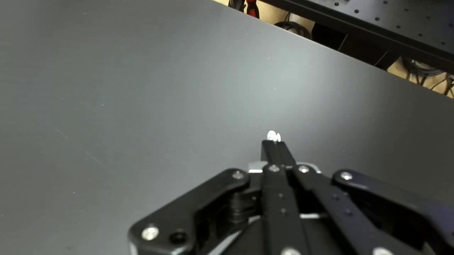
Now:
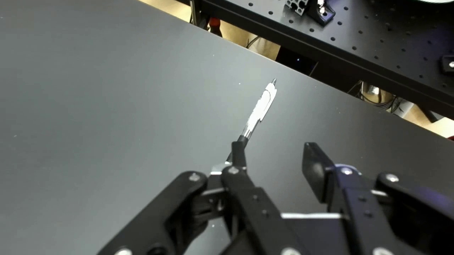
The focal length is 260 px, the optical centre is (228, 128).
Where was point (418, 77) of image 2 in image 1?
[439, 44]
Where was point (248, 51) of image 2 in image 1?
[277, 29]
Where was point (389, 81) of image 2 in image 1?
[411, 48]
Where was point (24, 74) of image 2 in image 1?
[105, 58]
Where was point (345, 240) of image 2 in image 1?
on the gripper
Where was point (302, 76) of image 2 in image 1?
[325, 49]
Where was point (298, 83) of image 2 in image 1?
[321, 55]
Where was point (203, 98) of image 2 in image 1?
[239, 72]
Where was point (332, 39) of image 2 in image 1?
[356, 11]
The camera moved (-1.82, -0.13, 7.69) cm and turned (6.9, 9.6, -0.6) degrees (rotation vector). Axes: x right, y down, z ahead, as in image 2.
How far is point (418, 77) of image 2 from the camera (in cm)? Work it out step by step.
Match in image 1: (439, 44)
Lens distortion: small
Corrected for the turn = (439, 44) rotated by (-6.9, -9.6, 0.6) degrees = (371, 86)
Disparity in x = 371 - 418 = -47 px
Pixels from centre = 371 - 228 = 143 px
Depth = (focal length * move right - pixels from centre * move ahead) / disparity = (260 * (-1.82) - 143 * 7.69) / (-47) = (-473.2 - 1099.67) / (-47) = -1572.87 / (-47) = 33.5 cm
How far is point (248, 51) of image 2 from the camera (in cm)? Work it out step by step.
Match in image 1: (277, 29)
Lens distortion: small
Corrected for the turn = (277, 29) rotated by (-6.9, -9.6, 0.6) degrees = (233, 65)
Disparity in x = 233 - 248 = -15 px
Pixels from centre = 233 - 228 = 5 px
Depth = (focal length * move right - pixels from centre * move ahead) / disparity = (260 * (-1.82) - 5 * 7.69) / (-15) = (-473.2 - 38.45) / (-15) = -511.65 / (-15) = 34.1 cm
